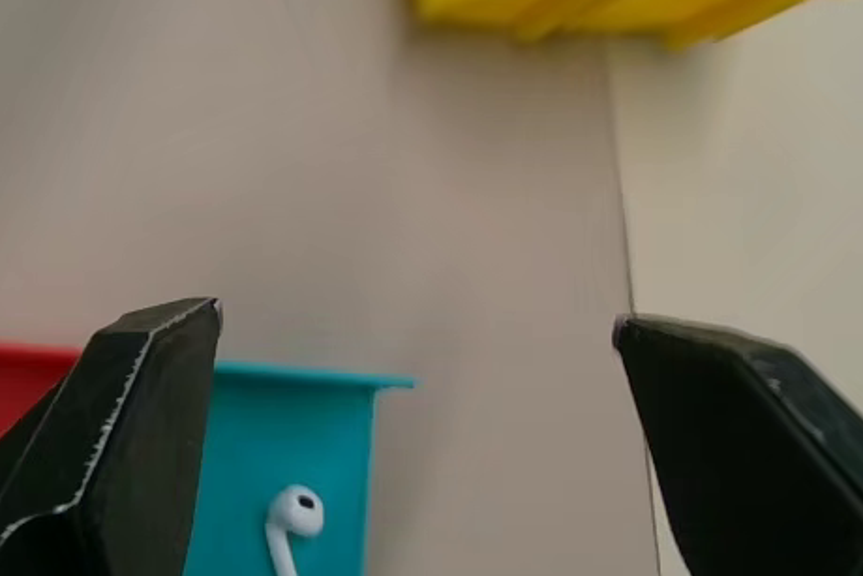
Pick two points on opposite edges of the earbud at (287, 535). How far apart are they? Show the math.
Actual size ≈ 2.6 cm
Opposite edges: (274, 567), (309, 488)
Size in the image = √((309 - 274)² + (567 - 488)²) = 86 px
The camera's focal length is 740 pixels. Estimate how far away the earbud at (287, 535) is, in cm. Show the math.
Depth = focal length · actual size / size in the image = 740 · 2.6 / 86 = 22.4 cm
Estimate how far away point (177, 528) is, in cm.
7.8
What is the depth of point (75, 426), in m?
0.064
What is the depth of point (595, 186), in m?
0.324
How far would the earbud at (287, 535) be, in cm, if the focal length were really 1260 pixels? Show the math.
Depth = focal length · actual size / size in the image = 1260 · 2.6 / 86 = 38.1 cm
